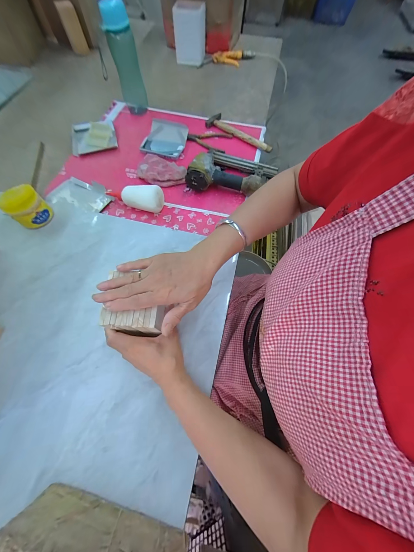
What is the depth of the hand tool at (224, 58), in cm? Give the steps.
Edge pixels: (205, 58), (253, 58)
Physical size across the view ≈ 21.5 cm
Size in pixels = 253 - 205 = 48 px
Focal length ≈ 200 px
Depth = focal length · physical size / size in pixels = 200 · 21.5 / 48 = 89.6 cm
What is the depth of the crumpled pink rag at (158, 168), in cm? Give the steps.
Edge pixels: (137, 167), (184, 182)
Physical size across the view ≈ 14.5 cm
Size in pixels = √((184 - 137)² + (182 - 167)²) = 49 px
Depth = focal length · physical size / size in pixels = 200 · 14.5 / 49 = 59.2 cm
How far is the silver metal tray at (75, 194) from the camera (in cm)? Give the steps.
Edge pixels: (52, 190), (112, 200)
Physical size across the view ≈ 16.8 cm
Size in pixels = √((112 - 52)² + (200 - 190)²) = 61 px
Depth = focal length · physical size / size in pixels = 200 · 16.8 / 61 = 55.1 cm
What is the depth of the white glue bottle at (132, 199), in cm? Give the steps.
Edge pixels: (106, 194), (164, 194)
Physical size across the view ≈ 15.1 cm
Size in pixels = 164 - 106 = 58 px
Depth = focal length · physical size / size in pixels = 200 · 15.1 / 58 = 52.1 cm
